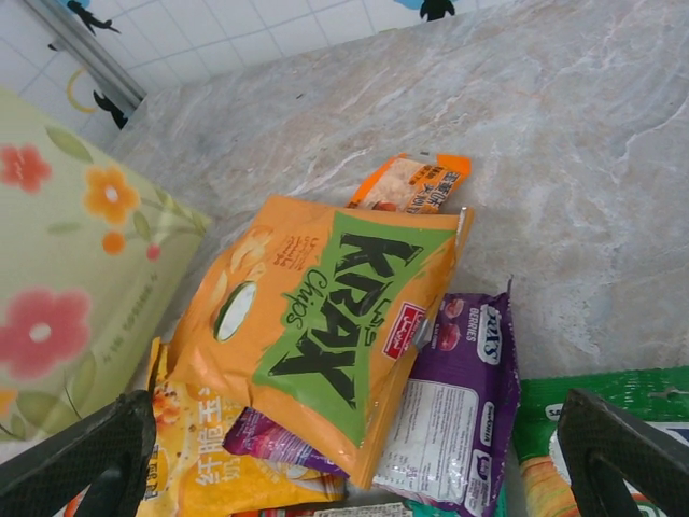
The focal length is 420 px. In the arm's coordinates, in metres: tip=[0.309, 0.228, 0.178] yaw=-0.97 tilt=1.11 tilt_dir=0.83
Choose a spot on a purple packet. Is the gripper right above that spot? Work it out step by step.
Purple packet: at (448, 441)
Spot straight below the gripper: (481, 485)
Offset right in the picture ≈ -0.013 m
Offset up in the picture ≈ 0.020 m
Picture right, in the arm's axes = (cos(yaw), sin(yaw)) = (cos(-0.97), sin(-0.97)) = (0.565, -0.825)
Picture up, in the arm's axes = (-sin(yaw), cos(yaw)) = (0.825, 0.565)
Move = offset right × picture right + offset up × picture up = -0.013 × (0.565, -0.825) + 0.020 × (0.825, 0.565) = (0.009, 0.022) m
Target = tip + move = (0.309, 0.228) + (0.009, 0.022) = (0.318, 0.250) m
Length of the move = √(0.009² + 0.022²) = 0.024 m
Lined up (within 0.02 m)? 0.024 ≥ 0.02, so no
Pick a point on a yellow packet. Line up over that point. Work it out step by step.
Yellow packet: at (197, 479)
Spot straight below the gripper: (481, 485)
Offset right in the picture ≈ -0.169 m
Offset up in the picture ≈ 0.009 m
Picture right, in the arm's axes = (cos(yaw), sin(yaw)) = (cos(-0.97), sin(-0.97)) = (0.565, -0.825)
Picture up, in the arm's axes = (-sin(yaw), cos(yaw)) = (0.825, 0.565)
Move = offset right × picture right + offset up × picture up = -0.169 × (0.565, -0.825) + 0.009 × (0.825, 0.565) = (-0.088, 0.145) m
Target = tip + move = (0.309, 0.228) + (-0.088, 0.145) = (0.221, 0.373) m
Length of the move = √((-0.088)² + 0.145²) = 0.170 m
Lined up before moving (within 0.02 m)? 0.170 ≥ 0.02, so no
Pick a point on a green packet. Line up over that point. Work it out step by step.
Green packet: at (654, 395)
Spot straight below the gripper: (481, 485)
Offset right in the picture ≈ 0.084 m
Offset up in the picture ≈ 0.034 m
Picture right, in the arm's axes = (cos(yaw), sin(yaw)) = (cos(-0.97), sin(-0.97)) = (0.565, -0.825)
Picture up, in the arm's axes = (-sin(yaw), cos(yaw)) = (0.825, 0.565)
Move = offset right × picture right + offset up × picture up = 0.084 × (0.565, -0.825) + 0.034 × (0.825, 0.565) = (0.076, -0.050) m
Target = tip + move = (0.309, 0.228) + (0.076, -0.050) = (0.385, 0.178) m
Length of the move = √(0.076² + (-0.050)²) = 0.091 m
Lined up before moving (within 0.02 m)? 0.091 ≥ 0.02, so no
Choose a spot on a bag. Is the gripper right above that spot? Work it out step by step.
Bag: at (299, 323)
Spot straight below the gripper: (481, 485)
Offset right in the picture ≈ -0.082 m
Offset up in the picture ≈ 0.083 m
Picture right, in the arm's axes = (cos(yaw), sin(yaw)) = (cos(-0.97), sin(-0.97)) = (0.565, -0.825)
Picture up, in the arm's axes = (-sin(yaw), cos(yaw)) = (0.825, 0.565)
Move = offset right × picture right + offset up × picture up = -0.082 × (0.565, -0.825) + 0.083 × (0.825, 0.565) = (0.022, 0.115) m
Target = tip + move = (0.309, 0.228) + (0.022, 0.115) = (0.331, 0.343) m
Length of the move = √(0.022² + 0.115²) = 0.117 m
Lined up (within 0.02 m)? 0.117 ≥ 0.02, so no
